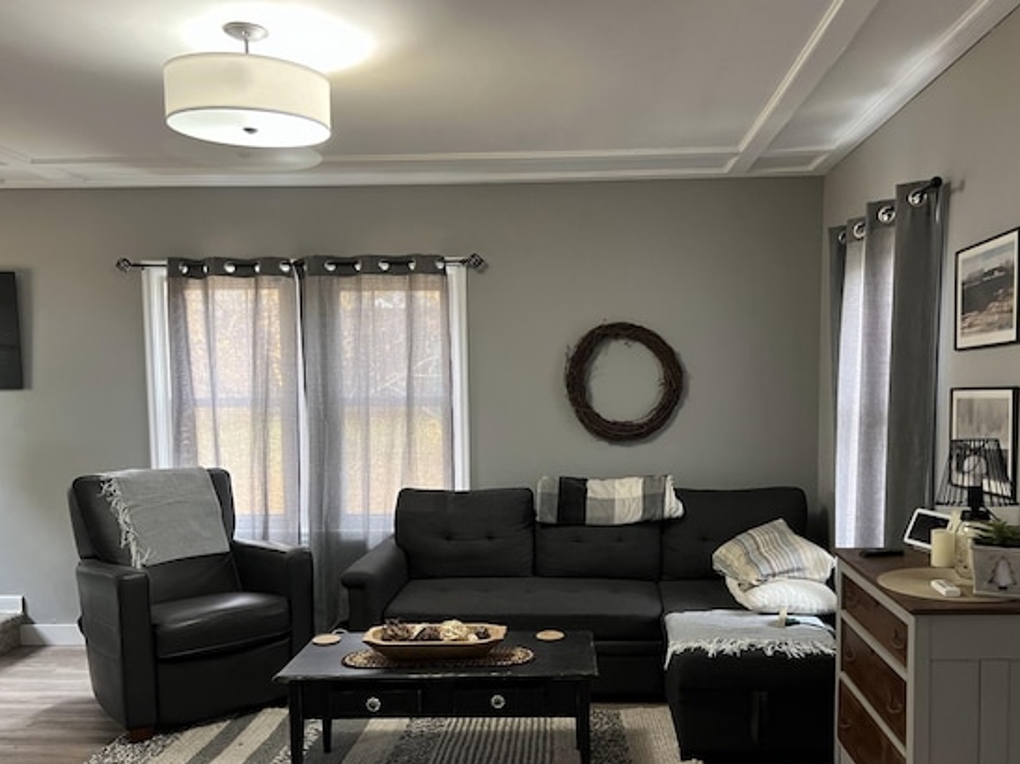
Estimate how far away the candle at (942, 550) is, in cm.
259.8
